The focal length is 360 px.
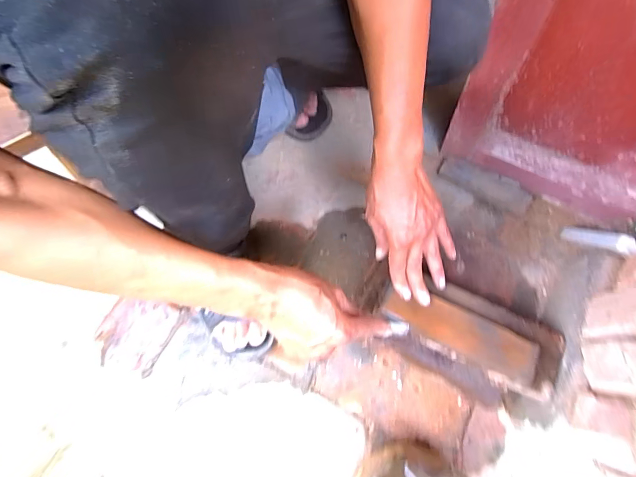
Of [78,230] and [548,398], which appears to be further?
[548,398]

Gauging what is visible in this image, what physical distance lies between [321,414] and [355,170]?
418 millimetres

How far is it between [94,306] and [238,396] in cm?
28.9

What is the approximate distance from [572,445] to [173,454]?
22.12 inches

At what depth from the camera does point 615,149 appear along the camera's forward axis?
523 millimetres

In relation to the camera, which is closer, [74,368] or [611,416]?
[611,416]

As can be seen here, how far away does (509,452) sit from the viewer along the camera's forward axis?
19.81 inches

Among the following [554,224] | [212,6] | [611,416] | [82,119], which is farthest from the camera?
[554,224]

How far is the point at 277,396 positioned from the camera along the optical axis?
571 millimetres

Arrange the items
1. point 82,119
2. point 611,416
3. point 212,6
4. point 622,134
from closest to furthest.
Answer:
point 212,6 < point 82,119 < point 611,416 < point 622,134

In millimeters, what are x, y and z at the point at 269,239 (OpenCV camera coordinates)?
(-78, -1, 635)

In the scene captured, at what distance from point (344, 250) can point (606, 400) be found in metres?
0.403

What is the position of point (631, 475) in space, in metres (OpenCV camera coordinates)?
(0.380, 0.286, 0.420)

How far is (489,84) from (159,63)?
472 mm

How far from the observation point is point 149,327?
2.063ft

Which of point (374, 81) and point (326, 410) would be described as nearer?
point (374, 81)

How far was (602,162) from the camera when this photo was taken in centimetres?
55.1

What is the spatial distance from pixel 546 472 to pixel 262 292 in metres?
0.477

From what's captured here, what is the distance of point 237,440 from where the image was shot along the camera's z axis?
561mm

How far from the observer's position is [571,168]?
1.887 feet

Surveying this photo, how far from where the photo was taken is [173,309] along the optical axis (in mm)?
627

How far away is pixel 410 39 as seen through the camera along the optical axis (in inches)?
13.28

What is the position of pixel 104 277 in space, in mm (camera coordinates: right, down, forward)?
(-172, 30, 319)
